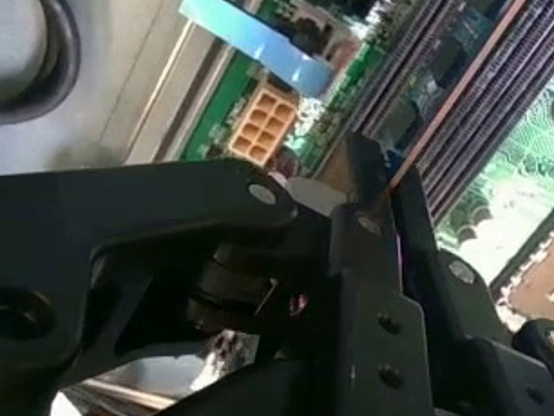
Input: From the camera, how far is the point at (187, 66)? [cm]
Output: 18.7 cm.
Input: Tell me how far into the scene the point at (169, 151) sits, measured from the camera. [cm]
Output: 19.8 cm.
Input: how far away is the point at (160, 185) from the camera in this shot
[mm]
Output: 103 mm.
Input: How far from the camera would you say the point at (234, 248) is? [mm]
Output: 107 mm.
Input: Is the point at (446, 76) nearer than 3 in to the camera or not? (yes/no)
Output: No.
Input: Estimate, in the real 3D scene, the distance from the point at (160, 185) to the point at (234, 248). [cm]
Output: 1.4 cm.
